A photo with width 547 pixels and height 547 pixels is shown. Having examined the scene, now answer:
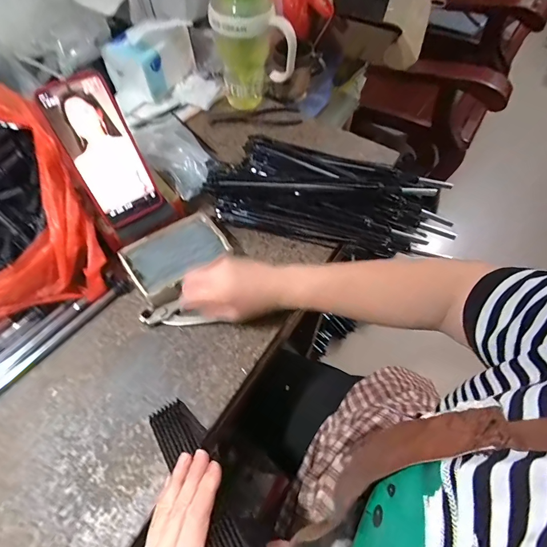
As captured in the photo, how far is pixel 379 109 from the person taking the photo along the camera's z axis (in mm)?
1420

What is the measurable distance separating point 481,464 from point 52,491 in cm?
38.7

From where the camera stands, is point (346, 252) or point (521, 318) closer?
point (521, 318)

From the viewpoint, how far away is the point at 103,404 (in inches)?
15.68

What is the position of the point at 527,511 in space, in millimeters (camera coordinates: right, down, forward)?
(132, 123, 183)

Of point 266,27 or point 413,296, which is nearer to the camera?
point 413,296

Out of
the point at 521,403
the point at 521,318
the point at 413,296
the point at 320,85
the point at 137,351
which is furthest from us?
the point at 320,85

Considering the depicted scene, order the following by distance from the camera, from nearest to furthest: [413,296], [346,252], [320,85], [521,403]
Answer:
[521,403], [413,296], [346,252], [320,85]

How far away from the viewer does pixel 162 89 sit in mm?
662

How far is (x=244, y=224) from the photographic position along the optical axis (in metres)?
0.54

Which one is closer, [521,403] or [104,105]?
[521,403]

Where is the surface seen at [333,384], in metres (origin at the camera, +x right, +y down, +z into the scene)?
(0.102, 0.190, 0.605)

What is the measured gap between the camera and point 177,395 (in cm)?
40.7

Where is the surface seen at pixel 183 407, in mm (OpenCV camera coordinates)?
(-101, 151, 399)

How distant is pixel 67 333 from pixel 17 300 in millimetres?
66

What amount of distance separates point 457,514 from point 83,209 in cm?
47.0

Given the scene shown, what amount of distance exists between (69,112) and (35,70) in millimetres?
309

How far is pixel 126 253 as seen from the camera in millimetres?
467

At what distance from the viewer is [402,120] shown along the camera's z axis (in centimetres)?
136.6

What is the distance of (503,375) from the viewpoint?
0.28 metres

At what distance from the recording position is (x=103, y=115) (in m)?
0.41

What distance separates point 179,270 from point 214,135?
322 millimetres

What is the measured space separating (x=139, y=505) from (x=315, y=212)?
42.2cm
